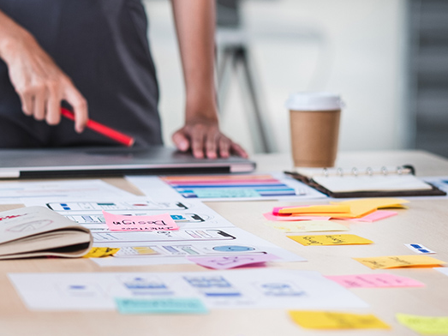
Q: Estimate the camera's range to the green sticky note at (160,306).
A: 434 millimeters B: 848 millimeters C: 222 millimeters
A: B
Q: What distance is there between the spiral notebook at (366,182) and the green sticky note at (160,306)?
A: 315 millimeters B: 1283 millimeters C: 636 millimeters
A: C
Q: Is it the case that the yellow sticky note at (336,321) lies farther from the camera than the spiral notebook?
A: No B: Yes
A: A
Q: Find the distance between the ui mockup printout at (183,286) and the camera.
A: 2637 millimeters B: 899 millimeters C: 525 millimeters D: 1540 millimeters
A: B
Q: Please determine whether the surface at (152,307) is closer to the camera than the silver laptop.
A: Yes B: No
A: A
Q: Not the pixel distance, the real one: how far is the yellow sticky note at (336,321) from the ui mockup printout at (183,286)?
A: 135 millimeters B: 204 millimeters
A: A
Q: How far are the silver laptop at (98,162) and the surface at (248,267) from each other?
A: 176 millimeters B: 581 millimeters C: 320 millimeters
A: B
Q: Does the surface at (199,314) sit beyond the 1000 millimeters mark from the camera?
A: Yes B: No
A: B
